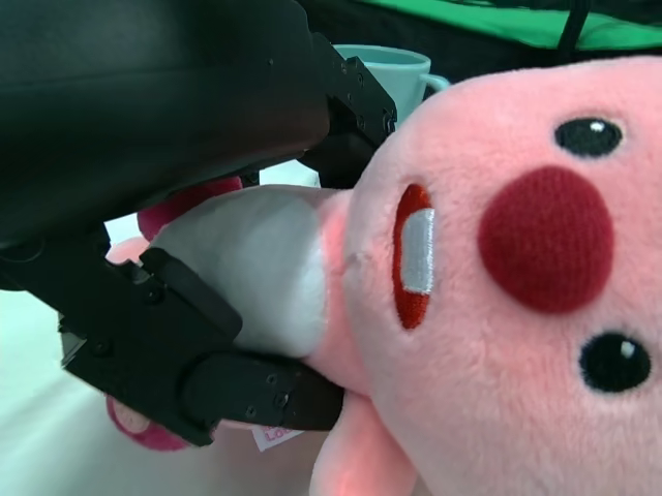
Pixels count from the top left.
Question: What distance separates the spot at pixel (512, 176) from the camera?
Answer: 63 millimetres

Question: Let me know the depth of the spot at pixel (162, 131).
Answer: 63 millimetres

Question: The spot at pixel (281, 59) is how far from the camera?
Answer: 80 millimetres

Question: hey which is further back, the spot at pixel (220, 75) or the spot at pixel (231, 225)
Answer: the spot at pixel (231, 225)

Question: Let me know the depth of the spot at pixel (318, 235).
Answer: 88 millimetres

